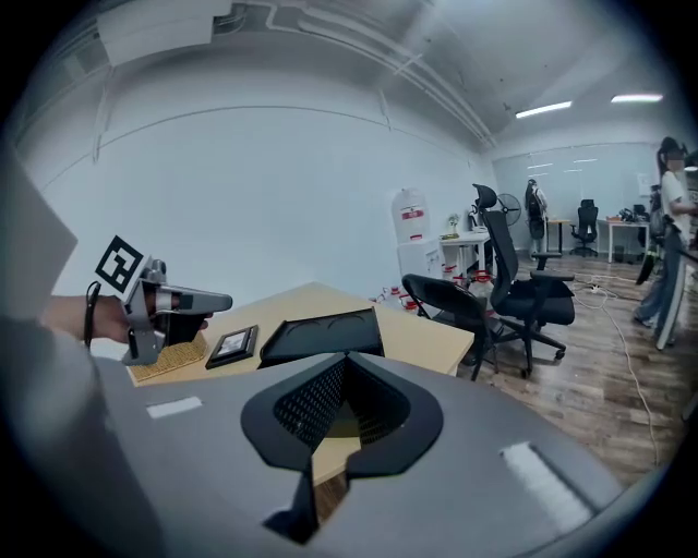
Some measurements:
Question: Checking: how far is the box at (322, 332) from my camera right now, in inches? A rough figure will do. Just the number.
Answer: 13

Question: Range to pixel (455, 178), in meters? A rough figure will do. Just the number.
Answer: 2.16

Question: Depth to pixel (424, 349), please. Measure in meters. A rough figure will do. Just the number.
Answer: 0.31

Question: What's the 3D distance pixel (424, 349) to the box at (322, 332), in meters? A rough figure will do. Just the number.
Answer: 0.22

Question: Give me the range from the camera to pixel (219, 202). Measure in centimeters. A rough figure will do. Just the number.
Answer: 76

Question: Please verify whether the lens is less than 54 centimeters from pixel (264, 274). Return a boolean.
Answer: False

